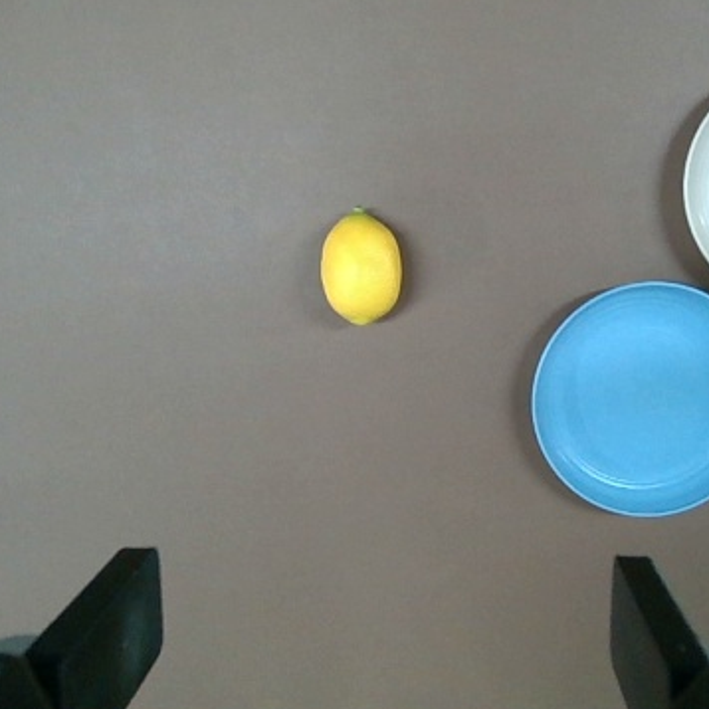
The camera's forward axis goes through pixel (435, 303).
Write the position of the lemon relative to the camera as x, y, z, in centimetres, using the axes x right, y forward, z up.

(-5.7, 58.4, 2.8)

